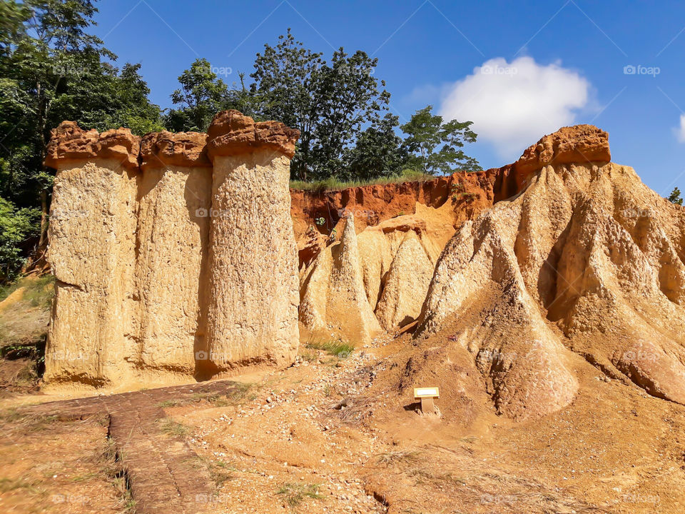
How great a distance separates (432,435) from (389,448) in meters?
0.66

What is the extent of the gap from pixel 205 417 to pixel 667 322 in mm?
7455

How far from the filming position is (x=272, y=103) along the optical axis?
27.0 metres

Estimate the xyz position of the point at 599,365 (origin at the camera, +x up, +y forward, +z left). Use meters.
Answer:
(-1.67, 6.70, -3.94)

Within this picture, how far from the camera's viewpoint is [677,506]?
13.9 ft

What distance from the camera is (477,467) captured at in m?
4.98

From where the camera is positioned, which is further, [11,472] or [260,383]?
[260,383]

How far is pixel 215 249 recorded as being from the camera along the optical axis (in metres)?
8.21

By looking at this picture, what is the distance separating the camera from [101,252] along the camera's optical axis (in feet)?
26.2

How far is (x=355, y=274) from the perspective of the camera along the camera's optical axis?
38.2ft

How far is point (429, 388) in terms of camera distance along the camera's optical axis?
241 inches

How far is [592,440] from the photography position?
5.39m

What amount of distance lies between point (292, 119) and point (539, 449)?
84.2ft

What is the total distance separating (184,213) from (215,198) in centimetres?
72

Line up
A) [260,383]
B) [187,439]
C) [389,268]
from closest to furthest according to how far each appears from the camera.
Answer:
1. [187,439]
2. [260,383]
3. [389,268]

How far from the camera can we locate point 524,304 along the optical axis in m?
7.39

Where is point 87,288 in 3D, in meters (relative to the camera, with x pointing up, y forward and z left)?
(-0.56, 7.88, 4.61)

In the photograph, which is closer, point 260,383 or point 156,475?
point 156,475

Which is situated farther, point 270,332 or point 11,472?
point 270,332

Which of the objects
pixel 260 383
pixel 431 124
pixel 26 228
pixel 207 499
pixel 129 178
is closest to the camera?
pixel 207 499

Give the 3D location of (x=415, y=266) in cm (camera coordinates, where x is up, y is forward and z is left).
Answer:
(-28, 1247, -209)

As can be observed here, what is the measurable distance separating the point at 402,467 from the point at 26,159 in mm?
22011

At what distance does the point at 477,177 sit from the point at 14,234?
16656 mm
